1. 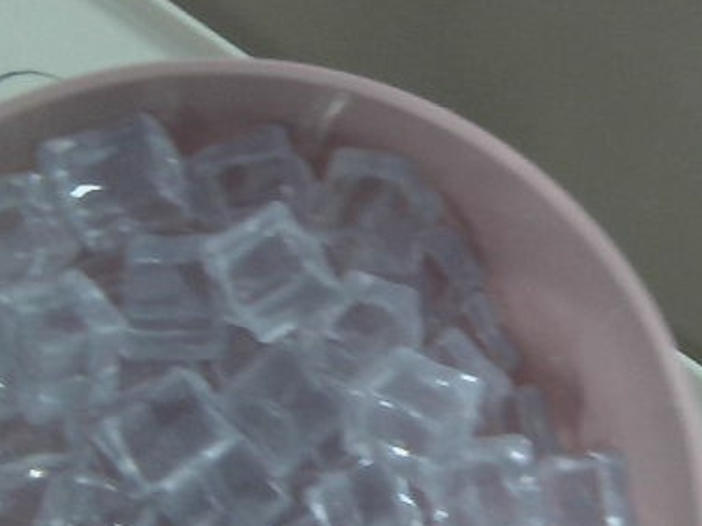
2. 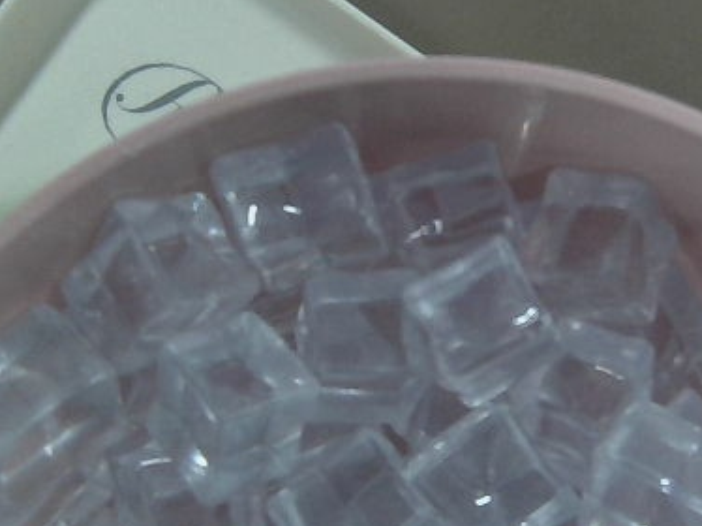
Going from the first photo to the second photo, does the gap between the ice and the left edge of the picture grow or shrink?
grow
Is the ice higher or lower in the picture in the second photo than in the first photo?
lower
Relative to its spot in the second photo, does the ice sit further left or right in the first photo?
left
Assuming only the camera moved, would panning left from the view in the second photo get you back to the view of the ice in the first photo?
no
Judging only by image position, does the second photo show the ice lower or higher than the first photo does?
lower
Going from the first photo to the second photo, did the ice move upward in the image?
no
